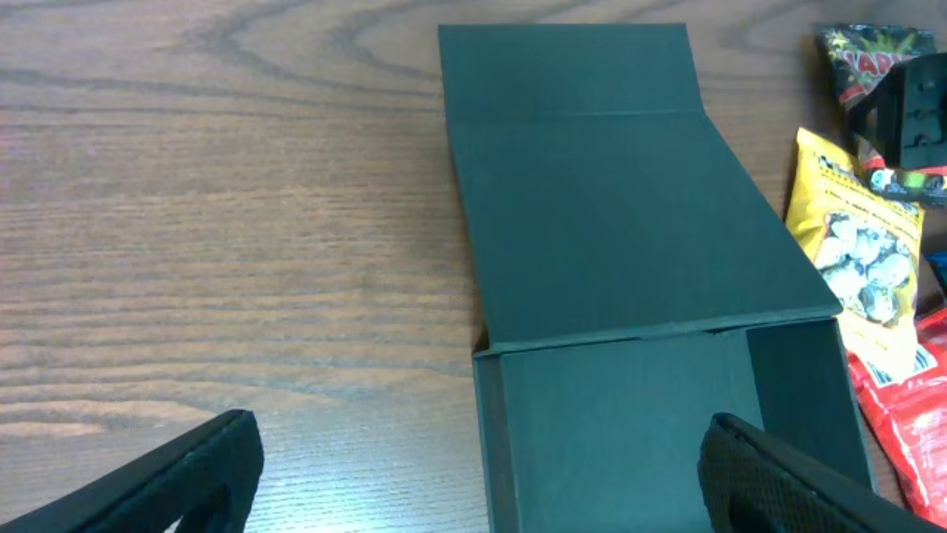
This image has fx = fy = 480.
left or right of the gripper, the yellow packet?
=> right
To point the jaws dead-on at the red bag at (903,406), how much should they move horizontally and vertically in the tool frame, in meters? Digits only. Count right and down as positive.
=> [0.29, 0.15]
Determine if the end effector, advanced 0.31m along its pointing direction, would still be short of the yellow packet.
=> no
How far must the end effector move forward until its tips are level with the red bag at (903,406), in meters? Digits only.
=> 0.18
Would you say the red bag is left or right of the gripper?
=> right
